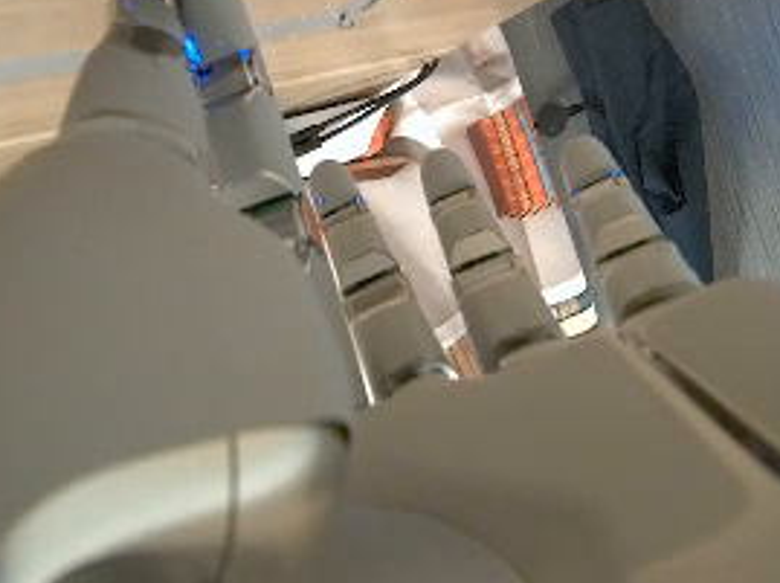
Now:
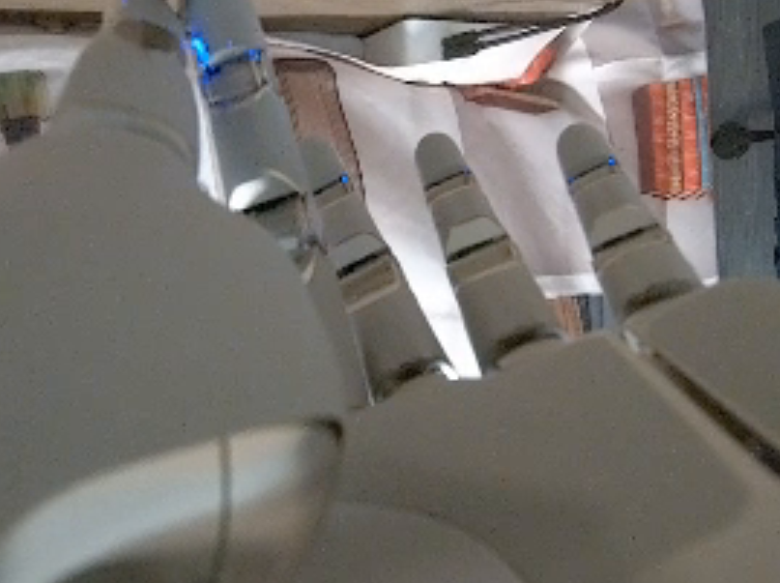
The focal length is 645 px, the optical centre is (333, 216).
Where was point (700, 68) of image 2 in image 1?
[517, 92]
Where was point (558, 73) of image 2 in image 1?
[399, 131]
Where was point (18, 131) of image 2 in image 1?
out of view
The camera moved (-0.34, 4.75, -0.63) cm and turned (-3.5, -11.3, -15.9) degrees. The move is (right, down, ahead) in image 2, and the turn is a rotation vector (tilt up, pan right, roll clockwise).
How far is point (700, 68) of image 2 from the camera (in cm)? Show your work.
Match in image 1: (517, 92)
Lens distortion: small, but non-square pixels can throw off triangulation
Depth by eye ~ 59.9 cm
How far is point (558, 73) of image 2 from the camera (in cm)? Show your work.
Match in image 1: (399, 131)
Lens distortion: small, but non-square pixels can throw off triangulation
Depth by eye ~ 60.9 cm
